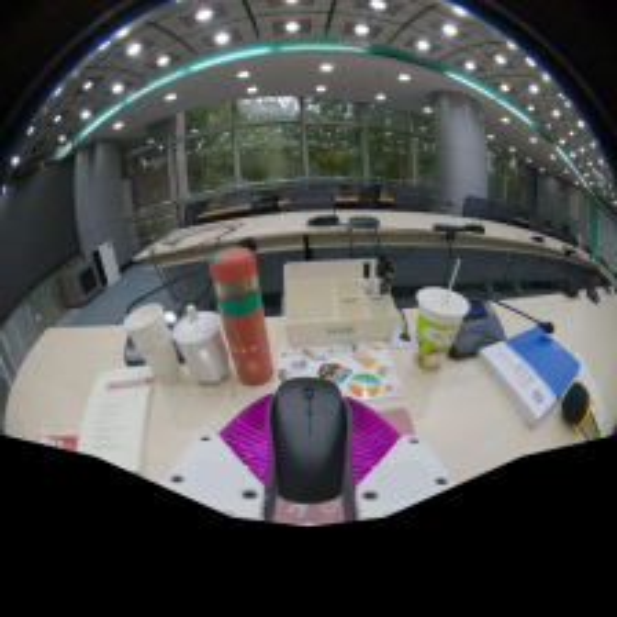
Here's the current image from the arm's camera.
(1) Could you tell me how far apart pixel (x=155, y=221) and pixel (x=128, y=285) really are? Round it.
Solution: approx. 2.0 m
(2) Find the depth of the table located at (x=469, y=409). Round it.
Solution: approx. 0.3 m
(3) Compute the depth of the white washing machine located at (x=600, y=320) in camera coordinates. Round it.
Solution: not in this picture
